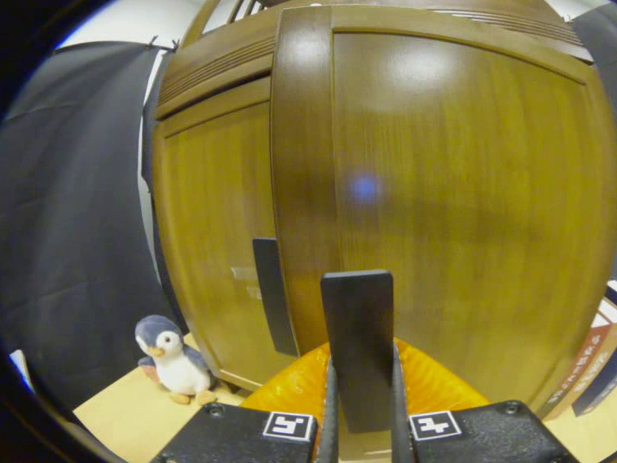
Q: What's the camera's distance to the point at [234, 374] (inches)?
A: 15.5
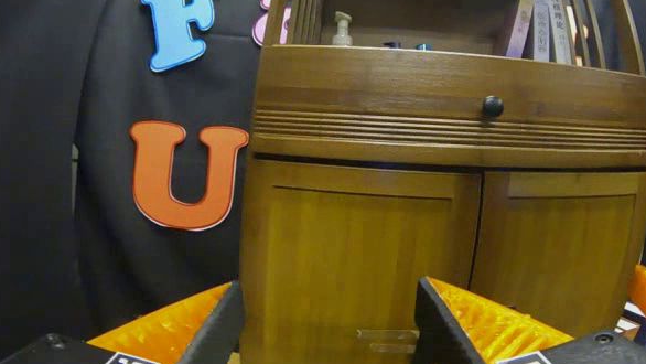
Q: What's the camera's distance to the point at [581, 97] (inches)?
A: 12.8
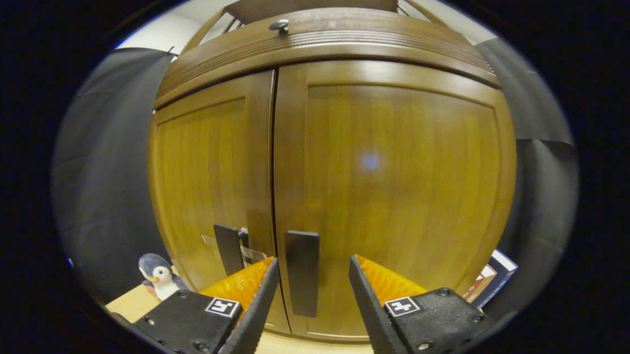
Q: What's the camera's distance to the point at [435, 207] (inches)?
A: 5.3
